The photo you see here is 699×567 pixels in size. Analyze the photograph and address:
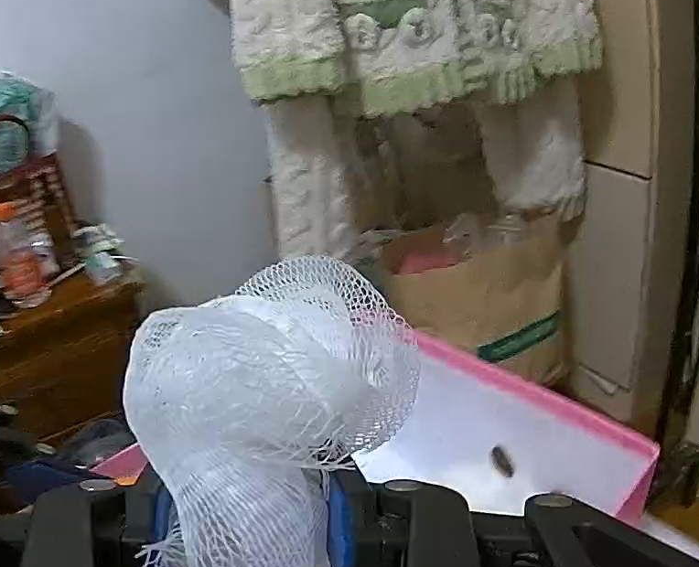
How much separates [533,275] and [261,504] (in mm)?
1046

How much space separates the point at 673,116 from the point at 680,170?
10.5 cm

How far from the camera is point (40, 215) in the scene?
3.345 ft

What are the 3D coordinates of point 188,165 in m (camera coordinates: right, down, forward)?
(-0.336, -0.249, 1.392)

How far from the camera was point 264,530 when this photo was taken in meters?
0.107

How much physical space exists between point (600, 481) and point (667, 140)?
0.901 meters

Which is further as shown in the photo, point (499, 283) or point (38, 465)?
point (499, 283)

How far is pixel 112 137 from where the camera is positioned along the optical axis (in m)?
1.273

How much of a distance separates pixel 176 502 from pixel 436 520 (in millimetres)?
44

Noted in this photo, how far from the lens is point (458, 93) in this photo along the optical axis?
0.877 meters

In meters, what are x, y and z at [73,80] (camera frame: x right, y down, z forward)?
(-0.518, -0.395, 1.190)

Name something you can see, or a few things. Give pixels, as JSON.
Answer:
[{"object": "white mesh bath pouf", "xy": [272, 395]}]

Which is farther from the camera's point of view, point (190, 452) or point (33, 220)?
point (33, 220)

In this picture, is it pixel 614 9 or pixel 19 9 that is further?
pixel 19 9

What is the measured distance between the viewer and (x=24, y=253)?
96.8cm

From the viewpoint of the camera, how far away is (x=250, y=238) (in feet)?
5.037

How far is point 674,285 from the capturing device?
1198mm

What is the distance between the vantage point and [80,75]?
1.196m
